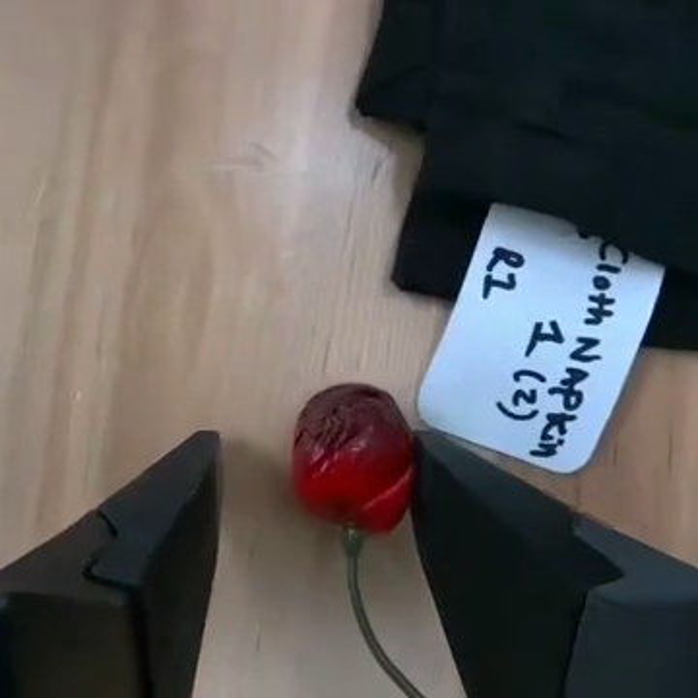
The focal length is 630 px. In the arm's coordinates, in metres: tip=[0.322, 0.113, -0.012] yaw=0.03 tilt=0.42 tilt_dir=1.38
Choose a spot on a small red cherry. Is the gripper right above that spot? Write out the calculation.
Small red cherry: at (351, 452)
Going straight down, the gripper lands at: (326, 464)
Error right in the image ~ 0.002 m
Error up in the image ~ 0.003 m
Image right, in the arm's axes = (cos(yaw), sin(yaw)) = (cos(0.03), sin(0.03)) = (1.000, 0.030)
Image up, in the arm's axes = (-sin(yaw), cos(yaw)) = (-0.030, 1.000)
Move = error right * image right + error up * image up = 0.002 * (1.000, 0.030) + 0.003 * (-0.030, 1.000) = (0.002, 0.003) m
Target = tip + move = (0.322, 0.113) + (0.002, 0.003) = (0.324, 0.116) m
Length of the move = sqrt(0.002**2 + 0.003**2) = 0.004 m
Lined up (within 0.02 m)? 0.004 < 0.02, so yes
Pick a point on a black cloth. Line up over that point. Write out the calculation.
Black cloth: at (652, 134)
Going straight down, the gripper lands at: (326, 464)
Error right in the image ~ 0.059 m
Error up in the image ~ 0.058 m
Image right, in the arm's axes = (cos(yaw), sin(yaw)) = (cos(0.03), sin(0.03)) = (1.000, 0.030)
Image up, in the arm's axes = (-sin(yaw), cos(yaw)) = (-0.030, 1.000)
Move = error right * image right + error up * image up = 0.059 * (1.000, 0.030) + 0.058 * (-0.030, 1.000) = (0.057, 0.060) m
Target = tip + move = (0.322, 0.113) + (0.057, 0.060) = (0.379, 0.173) m
Length of the move = sqrt(0.057**2 + 0.060**2) = 0.083 m
Lined up before the move (within 0.02 m)? 0.083 >= 0.02, so no
